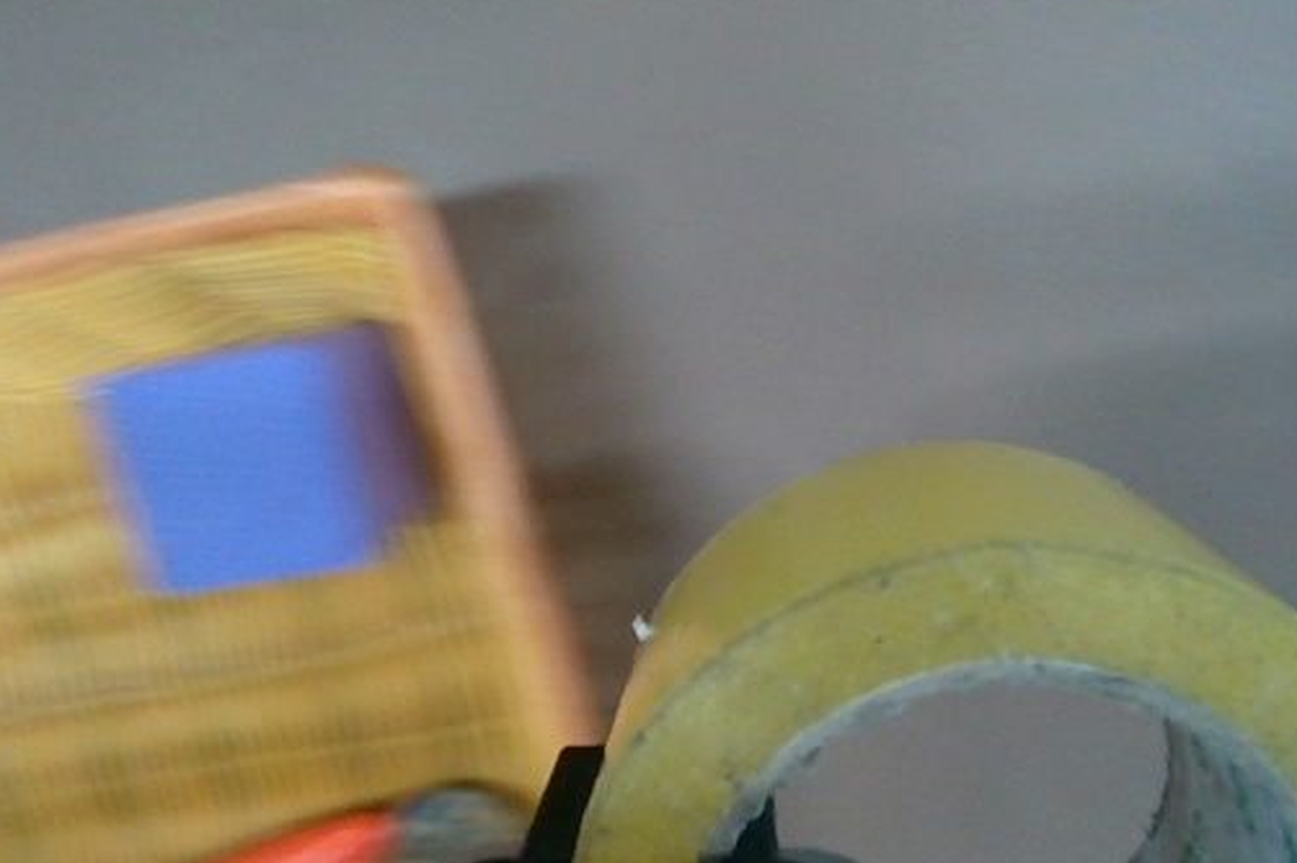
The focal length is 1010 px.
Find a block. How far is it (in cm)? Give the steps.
Pixel: (251, 458)
Opposite edges: (234, 349), (285, 576)
Span in the image = √((285 − 234)² + (576 − 349)²) = 233 px
Actual span ≈ 6.0 cm
Depth = focal length × actual span / span in the image = 1010 × 6.0 / 233 = 26.0 cm
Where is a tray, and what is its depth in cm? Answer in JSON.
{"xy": [42, 693], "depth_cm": 34.5}
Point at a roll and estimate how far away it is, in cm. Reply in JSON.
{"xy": [1001, 613], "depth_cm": 11.2}
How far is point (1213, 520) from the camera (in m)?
0.321
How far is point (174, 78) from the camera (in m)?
0.305
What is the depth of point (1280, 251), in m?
0.303
